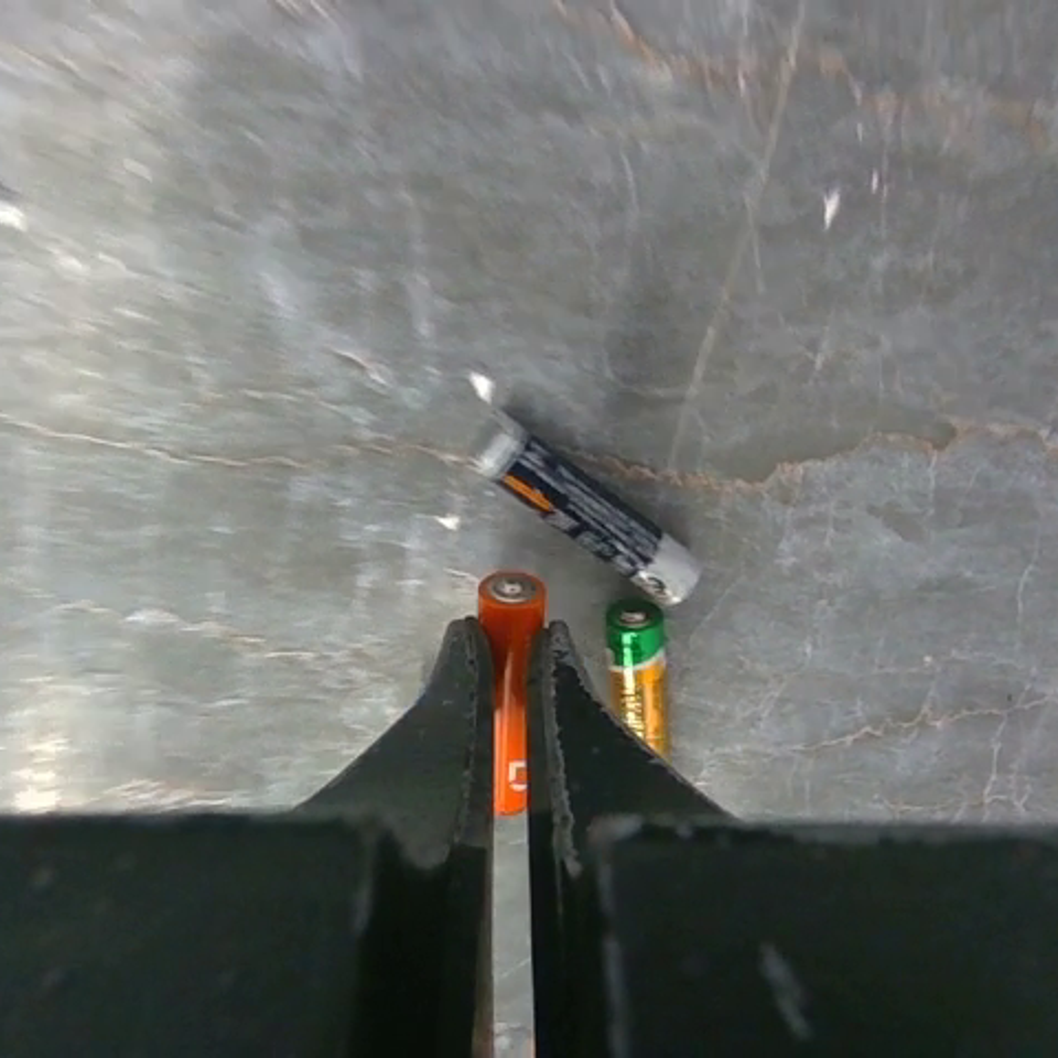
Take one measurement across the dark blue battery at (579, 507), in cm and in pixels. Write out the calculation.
Real size ≈ 4.2 cm
Endpoints: (483, 436), (691, 589)
Size in pixels = sqrt((691 - 483)^2 + (589 - 436)^2) = 258 px
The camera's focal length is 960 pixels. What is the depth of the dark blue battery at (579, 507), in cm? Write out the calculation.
Distance = focal length * real size / size in pixels = 960 * 4.2 / 258 = 15.6 cm
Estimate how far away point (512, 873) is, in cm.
8.8
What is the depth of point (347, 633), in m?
0.167
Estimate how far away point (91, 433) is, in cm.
14.9
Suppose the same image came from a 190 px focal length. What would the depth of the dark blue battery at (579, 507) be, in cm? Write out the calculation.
Distance = focal length * real size / size in pixels = 190 * 4.2 / 258 = 3.1 cm
